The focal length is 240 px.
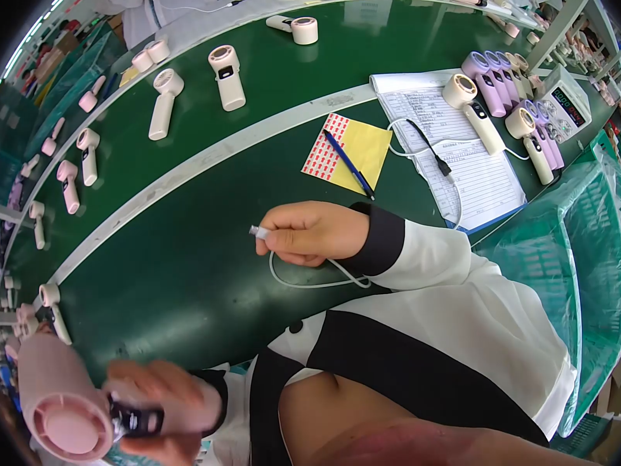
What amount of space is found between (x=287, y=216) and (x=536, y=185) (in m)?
0.51

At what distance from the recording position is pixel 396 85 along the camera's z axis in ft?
1.18

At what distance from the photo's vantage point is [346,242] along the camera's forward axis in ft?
0.70

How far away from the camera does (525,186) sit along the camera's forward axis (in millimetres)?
317

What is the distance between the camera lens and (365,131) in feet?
1.15

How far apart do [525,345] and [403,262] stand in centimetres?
15.5

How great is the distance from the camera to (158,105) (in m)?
0.37

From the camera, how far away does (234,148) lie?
0.36 m

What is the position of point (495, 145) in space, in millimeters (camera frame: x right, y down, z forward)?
(339, -165, 319)

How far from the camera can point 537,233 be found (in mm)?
307

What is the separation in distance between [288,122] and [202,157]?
0.510 feet

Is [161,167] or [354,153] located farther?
[161,167]

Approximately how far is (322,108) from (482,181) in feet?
0.99

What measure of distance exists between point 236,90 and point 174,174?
7.36 inches

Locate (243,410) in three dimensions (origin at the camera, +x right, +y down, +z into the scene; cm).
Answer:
(-8.3, 21.2, 22.0)

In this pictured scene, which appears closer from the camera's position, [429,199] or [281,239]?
[281,239]

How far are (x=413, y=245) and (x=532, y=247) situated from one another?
357 mm

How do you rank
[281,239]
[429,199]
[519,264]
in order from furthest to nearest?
1. [519,264]
2. [429,199]
3. [281,239]

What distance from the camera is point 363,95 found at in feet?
1.21

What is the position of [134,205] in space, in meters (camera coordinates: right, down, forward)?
(-0.330, -0.052, 0.354)

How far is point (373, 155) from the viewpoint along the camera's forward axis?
343 millimetres

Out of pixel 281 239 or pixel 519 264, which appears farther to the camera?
pixel 519 264

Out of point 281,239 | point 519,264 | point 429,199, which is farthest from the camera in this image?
point 519,264
